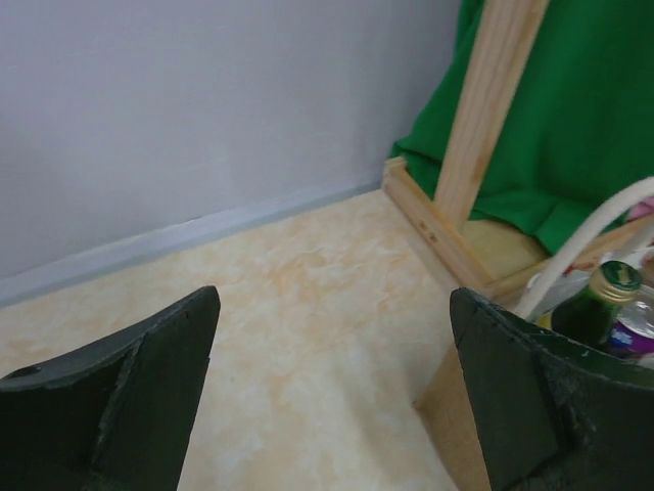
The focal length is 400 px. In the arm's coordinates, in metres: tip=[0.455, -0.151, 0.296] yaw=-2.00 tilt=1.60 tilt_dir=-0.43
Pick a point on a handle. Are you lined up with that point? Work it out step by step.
Handle: at (582, 246)
Spot straight below the gripper: (341, 473)
Gap right in the image ≈ 0.144 m
Gap up in the image ≈ 0.072 m
Image right, in the arm's axes = (cos(yaw), sin(yaw)) = (cos(-2.00), sin(-2.00)) = (-0.416, -0.909)
Image up, in the arm's axes = (-sin(yaw), cos(yaw)) = (0.909, -0.416)
Move = gap right × image right + gap up × image up = 0.144 × (-0.416, -0.909) + 0.072 × (0.909, -0.416) = (0.006, -0.161) m
Target = tip + move = (0.455, -0.151) + (0.006, -0.161) = (0.461, -0.312) m
Distance to move = √(0.006² + (-0.161)²) = 0.161 m
Lined up (within 0.02 m)? 0.161 ≥ 0.02, so no
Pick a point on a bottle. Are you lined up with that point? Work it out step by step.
Bottle: at (597, 306)
Spot straight below the gripper: (341, 473)
Gap right in the image ≈ 0.179 m
Gap up in the image ≈ 0.069 m
Image right, in the arm's axes = (cos(yaw), sin(yaw)) = (cos(-2.00), sin(-2.00)) = (-0.416, -0.909)
Image up, in the arm's axes = (-sin(yaw), cos(yaw)) = (0.909, -0.416)
Move = gap right × image right + gap up × image up = 0.179 × (-0.416, -0.909) + 0.069 × (0.909, -0.416) = (-0.012, -0.191) m
Target = tip + move = (0.455, -0.151) + (-0.012, -0.191) = (0.443, -0.342) m
Distance to move = √((-0.012)² + (-0.191)²) = 0.191 m
Lined up (within 0.02 m)? 0.191 ≥ 0.02, so no
